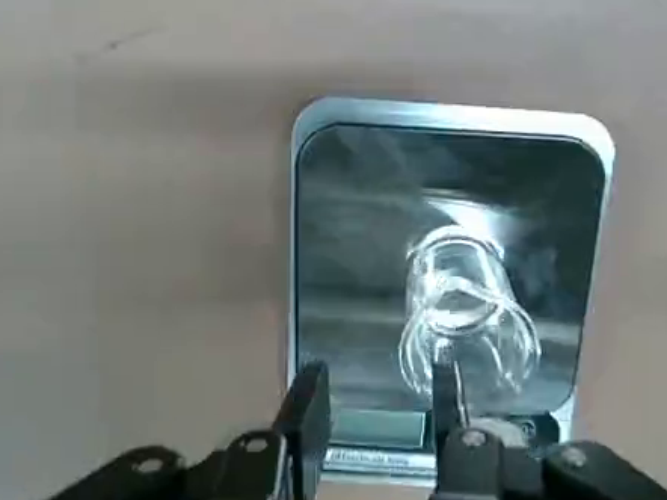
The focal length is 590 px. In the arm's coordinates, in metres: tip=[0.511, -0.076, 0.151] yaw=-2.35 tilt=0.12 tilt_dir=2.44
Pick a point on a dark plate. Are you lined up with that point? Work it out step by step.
Dark plate: pixel (353, 210)
Going straight down, the gripper lands at: (395, 240)
Offset right in the image ≈ -0.018 m
Offset up in the image ≈ 0.014 m
Image right, in the arm's axes = (cos(yaw), sin(yaw)) = (cos(-2.35), sin(-2.35)) = (-0.703, -0.711)
Image up, in the arm's axes = (-sin(yaw), cos(yaw)) = (0.711, -0.703)
Move = offset right × image right + offset up × image up = -0.018 × (-0.703, -0.711) + 0.014 × (0.711, -0.703) = (0.023, 0.003) m
New position = tip + move = (0.511, -0.076) + (0.023, 0.003) = (0.534, -0.073) m
Distance to move = √(0.023² + 0.003²) = 0.023 m
Lined up (within 0.02 m)? 0.023 ≥ 0.02, so no
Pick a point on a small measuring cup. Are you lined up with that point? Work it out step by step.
Small measuring cup: pixel (468, 324)
Going straight down, the gripper lands at: (395, 240)
Offset right in the image ≈ 0.034 m
Offset up in the image ≈ -0.036 m
Image right, in the arm's axes = (cos(yaw), sin(yaw)) = (cos(-2.35), sin(-2.35)) = (-0.703, -0.711)
Image up, in the arm's axes = (-sin(yaw), cos(yaw)) = (0.711, -0.703)
Move = offset right × image right + offset up × image up = 0.034 × (-0.703, -0.711) + (-0.036) × (0.711, -0.703) = (-0.049, 0.001) m
New position = tip + move = (0.511, -0.076) + (-0.049, 0.001) = (0.462, -0.075) m
Distance to move = √((-0.049)² + 0.001²) = 0.049 m
Lined up (within 0.02 m)? 0.049 ≥ 0.02, so no
